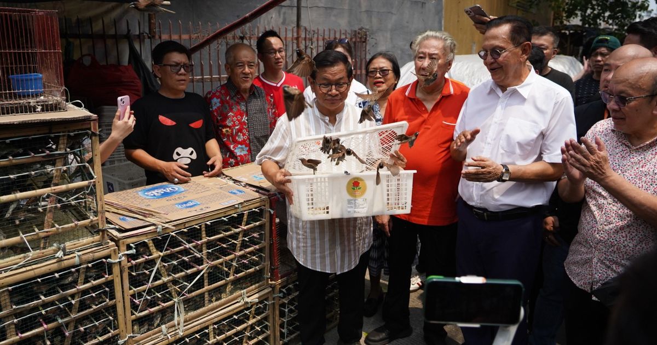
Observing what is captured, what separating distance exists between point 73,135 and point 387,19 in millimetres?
8116

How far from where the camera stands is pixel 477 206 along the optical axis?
2865 mm

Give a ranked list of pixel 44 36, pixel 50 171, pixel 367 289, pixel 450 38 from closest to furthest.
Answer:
pixel 50 171, pixel 44 36, pixel 450 38, pixel 367 289

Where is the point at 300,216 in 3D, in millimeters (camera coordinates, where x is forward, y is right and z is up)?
(2566, -156, -249)

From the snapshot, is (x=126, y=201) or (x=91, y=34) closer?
(x=126, y=201)

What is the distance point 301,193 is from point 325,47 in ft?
9.99

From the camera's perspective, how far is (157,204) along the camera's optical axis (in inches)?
108

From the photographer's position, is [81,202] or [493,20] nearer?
[81,202]

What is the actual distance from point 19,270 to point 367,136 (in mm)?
1865

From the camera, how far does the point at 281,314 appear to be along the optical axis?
11.2ft

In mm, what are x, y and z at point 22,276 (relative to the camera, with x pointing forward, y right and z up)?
(2055, -1382, -469)

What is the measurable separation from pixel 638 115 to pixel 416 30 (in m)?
8.51

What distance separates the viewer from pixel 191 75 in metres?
5.99

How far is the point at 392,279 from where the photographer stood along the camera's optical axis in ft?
11.5

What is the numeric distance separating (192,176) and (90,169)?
4.02ft

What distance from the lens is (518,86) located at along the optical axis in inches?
108

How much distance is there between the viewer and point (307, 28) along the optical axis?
7.75 metres

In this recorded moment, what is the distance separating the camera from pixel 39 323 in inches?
86.7

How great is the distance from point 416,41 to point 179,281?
234 cm

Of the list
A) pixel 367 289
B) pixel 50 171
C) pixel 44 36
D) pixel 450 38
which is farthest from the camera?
pixel 367 289

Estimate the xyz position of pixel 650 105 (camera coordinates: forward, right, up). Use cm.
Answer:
(216, 153, 32)

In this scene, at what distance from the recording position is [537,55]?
4.12 meters

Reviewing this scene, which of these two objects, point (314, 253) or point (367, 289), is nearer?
point (314, 253)
